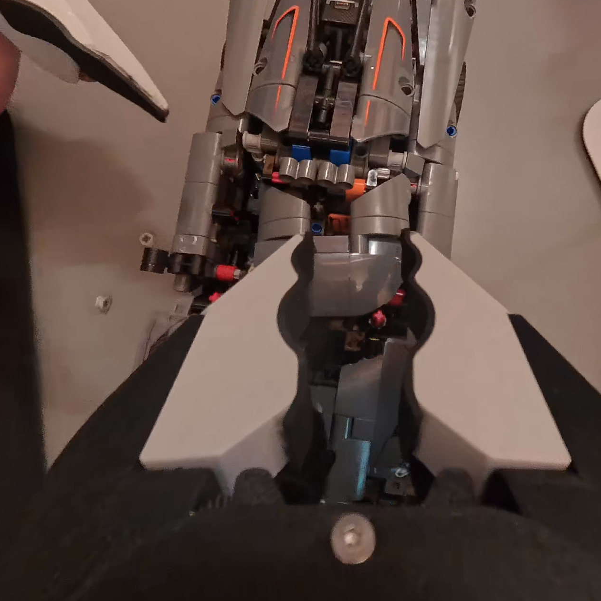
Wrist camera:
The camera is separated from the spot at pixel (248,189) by 18.3 cm.
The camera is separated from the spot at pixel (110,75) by 12.9 cm.
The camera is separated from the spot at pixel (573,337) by 18.8 cm.
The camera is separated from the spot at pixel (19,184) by 24.6 cm.
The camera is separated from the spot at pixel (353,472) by 14.8 cm.
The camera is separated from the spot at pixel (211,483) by 6.6 cm.
